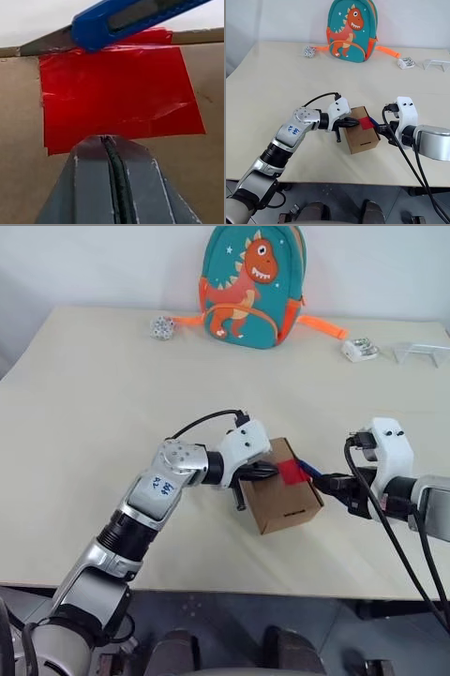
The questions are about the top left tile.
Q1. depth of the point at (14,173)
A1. 4.0 in

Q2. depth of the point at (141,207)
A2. 2.5 in

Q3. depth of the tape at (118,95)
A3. 4.9 in

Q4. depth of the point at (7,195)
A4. 3.8 in

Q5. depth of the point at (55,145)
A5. 4.3 in

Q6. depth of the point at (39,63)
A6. 5.2 in

